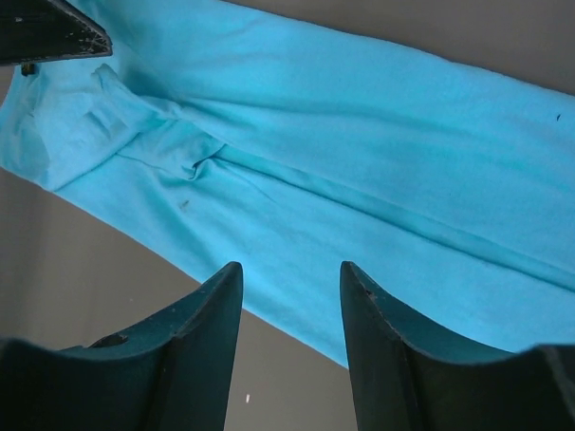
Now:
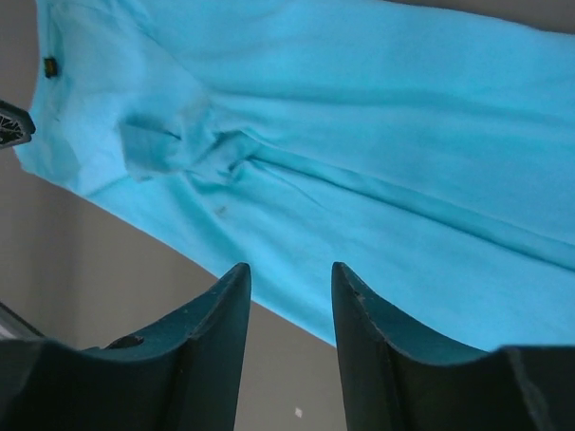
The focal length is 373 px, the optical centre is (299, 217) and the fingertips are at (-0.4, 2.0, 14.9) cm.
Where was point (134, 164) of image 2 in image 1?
[102, 158]
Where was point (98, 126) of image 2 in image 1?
[71, 123]
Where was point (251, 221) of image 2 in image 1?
[211, 215]
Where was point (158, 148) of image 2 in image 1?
[127, 144]
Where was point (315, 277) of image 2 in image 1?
[267, 266]
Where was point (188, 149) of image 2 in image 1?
[156, 146]
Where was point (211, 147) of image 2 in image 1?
[177, 145]
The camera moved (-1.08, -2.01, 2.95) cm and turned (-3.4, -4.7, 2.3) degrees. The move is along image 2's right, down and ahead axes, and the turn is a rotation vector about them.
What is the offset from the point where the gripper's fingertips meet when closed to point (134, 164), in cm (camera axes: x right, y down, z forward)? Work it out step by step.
Match in image 1: (102, 158)
Lens distortion: small
With the camera's turn undone = (102, 158) rotated by (3.4, 4.7, -2.3) degrees = (135, 145)
Disparity in y = 145 - 164 = -19 px
Pixels from centre = 145 - 217 = -72 px
Depth = (focal length × move down - pixels from centre × move ahead) / disparity = (373 × (-2.01) - (-72) × 2.95) / (-19) = (-749.73 - (-212.4)) / (-19) = -537.33 / (-19) = 28.3 cm
Right of the camera ≈ -12.7 cm
Down from the camera ≈ -4.1 cm
From the fingertips = (right, down, depth) - fingertips = (-12.7, -4.1, 28.3) - (-0.4, 2.0, 14.9) = (-12.3, -6.1, 13.4) cm
Between the fingers? no
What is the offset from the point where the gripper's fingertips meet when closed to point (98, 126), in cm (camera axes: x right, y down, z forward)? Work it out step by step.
Match in image 1: (71, 123)
Lens distortion: small
With the camera's turn undone = (71, 123) rotated by (3.4, 4.7, -2.3) degrees = (104, 112)
Disparity in y = 112 - 126 = -14 px
Pixels from centre = 112 - 217 = -105 px
Depth = (focal length × move down - pixels from centre × move ahead) / disparity = (373 × (-2.01) - (-105) × 2.95) / (-14) = (-749.73 - (-309.75)) / (-14) = -439.98 / (-14) = 31.4 cm
Right of the camera ≈ -17.2 cm
Down from the camera ≈ -7.7 cm
From the fingertips = (right, down, depth) - fingertips = (-17.2, -7.7, 31.4) - (-0.4, 2.0, 14.9) = (-16.8, -9.7, 16.5) cm
Between the fingers? no
